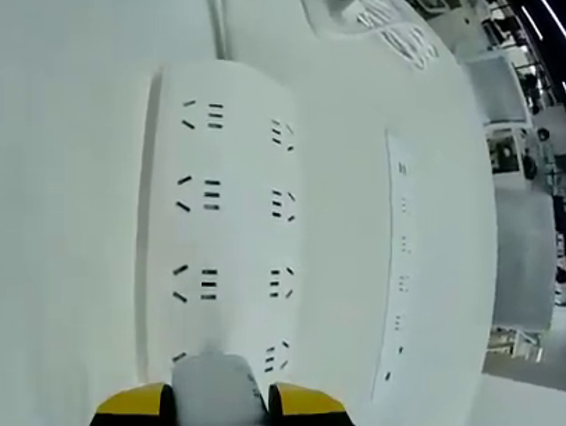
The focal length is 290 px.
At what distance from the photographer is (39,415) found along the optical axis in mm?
94

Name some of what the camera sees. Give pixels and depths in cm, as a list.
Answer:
- white charger [224, 414]: 7.9 cm
- white power strip [224, 226]: 15.0 cm

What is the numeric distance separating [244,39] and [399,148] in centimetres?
21.2

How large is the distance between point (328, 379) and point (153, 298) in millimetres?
177

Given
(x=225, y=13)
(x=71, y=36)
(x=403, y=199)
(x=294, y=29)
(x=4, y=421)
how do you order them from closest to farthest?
(x=4, y=421) → (x=71, y=36) → (x=225, y=13) → (x=294, y=29) → (x=403, y=199)

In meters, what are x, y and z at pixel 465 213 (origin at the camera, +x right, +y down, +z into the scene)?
(0.339, -0.013, 0.469)

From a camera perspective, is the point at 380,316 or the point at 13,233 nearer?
the point at 13,233

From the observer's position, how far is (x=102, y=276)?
5.32 inches

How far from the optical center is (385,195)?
0.298m

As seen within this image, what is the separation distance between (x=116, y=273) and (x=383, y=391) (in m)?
0.311

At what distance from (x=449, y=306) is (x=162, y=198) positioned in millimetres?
451

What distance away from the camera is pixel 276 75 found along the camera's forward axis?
22.9cm

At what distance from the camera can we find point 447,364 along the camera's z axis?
0.414 metres

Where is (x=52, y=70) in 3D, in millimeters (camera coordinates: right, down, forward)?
(-132, -97, 124)

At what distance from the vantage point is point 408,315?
31.4cm

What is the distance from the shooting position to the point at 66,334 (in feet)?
0.383

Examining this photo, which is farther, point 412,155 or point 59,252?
point 412,155

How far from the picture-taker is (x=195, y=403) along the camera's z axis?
8.3cm
